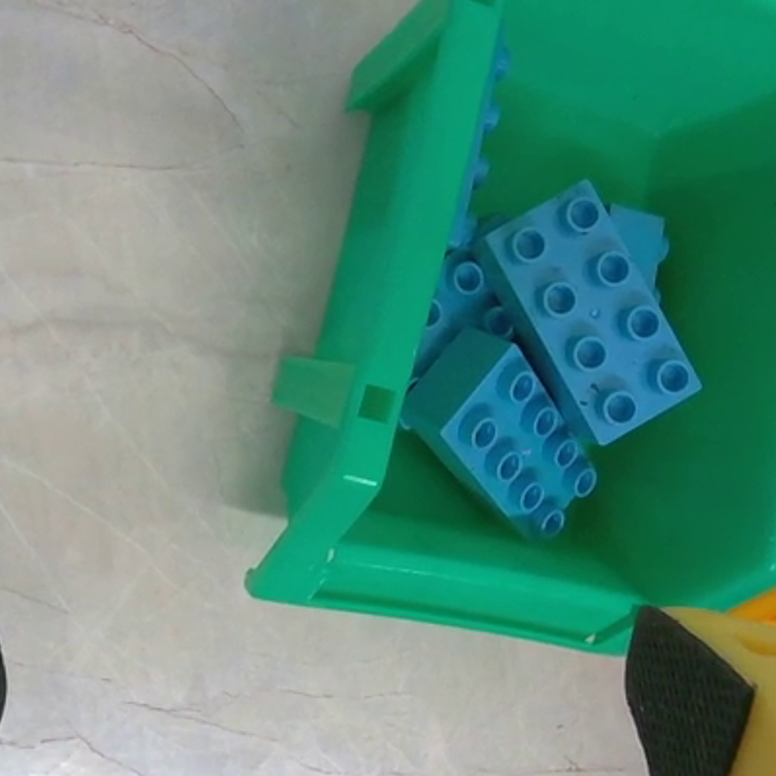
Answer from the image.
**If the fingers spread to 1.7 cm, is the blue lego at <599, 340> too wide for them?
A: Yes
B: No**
A: Yes

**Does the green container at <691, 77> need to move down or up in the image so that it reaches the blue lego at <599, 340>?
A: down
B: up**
A: down

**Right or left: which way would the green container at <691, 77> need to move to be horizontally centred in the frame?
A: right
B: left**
B: left

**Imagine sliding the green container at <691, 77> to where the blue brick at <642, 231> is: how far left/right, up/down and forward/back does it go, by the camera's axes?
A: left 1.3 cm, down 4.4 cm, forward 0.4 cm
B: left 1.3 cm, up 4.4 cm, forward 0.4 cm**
A: left 1.3 cm, down 4.4 cm, forward 0.4 cm

